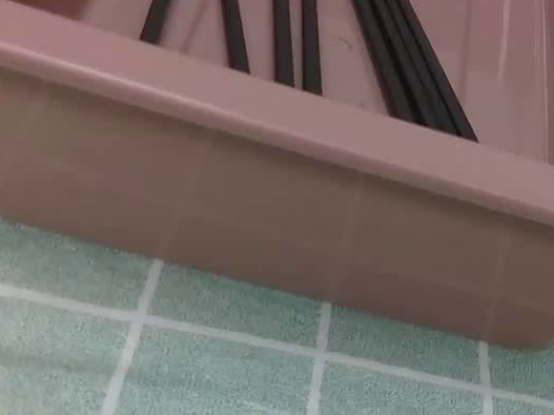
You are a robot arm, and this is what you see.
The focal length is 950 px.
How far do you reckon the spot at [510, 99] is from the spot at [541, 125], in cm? Estimated: 1.6 centimeters.
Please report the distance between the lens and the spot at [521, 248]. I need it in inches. Approximately 8.6 inches.
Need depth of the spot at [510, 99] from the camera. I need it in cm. It's 34.8 centimeters away.
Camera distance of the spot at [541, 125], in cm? It's roughly 34.2 centimeters from the lens.
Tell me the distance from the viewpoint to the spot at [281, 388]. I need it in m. Roughly 0.245 meters.
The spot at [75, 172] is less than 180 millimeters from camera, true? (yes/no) No.
